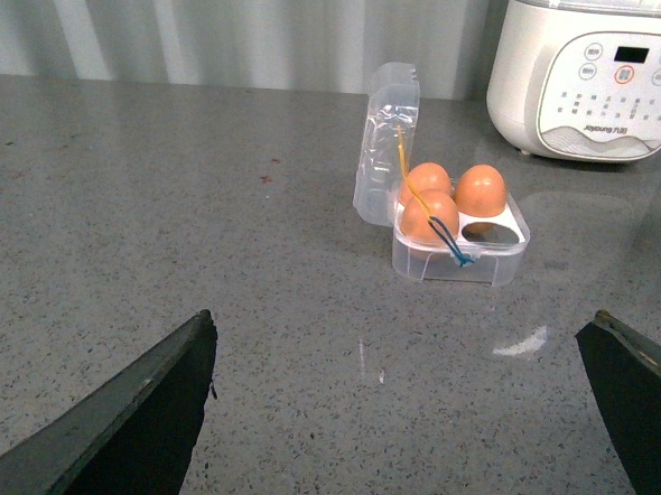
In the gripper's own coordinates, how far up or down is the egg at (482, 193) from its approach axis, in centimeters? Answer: 8 down
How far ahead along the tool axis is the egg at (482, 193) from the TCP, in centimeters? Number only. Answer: 24
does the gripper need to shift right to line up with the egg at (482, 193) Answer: yes
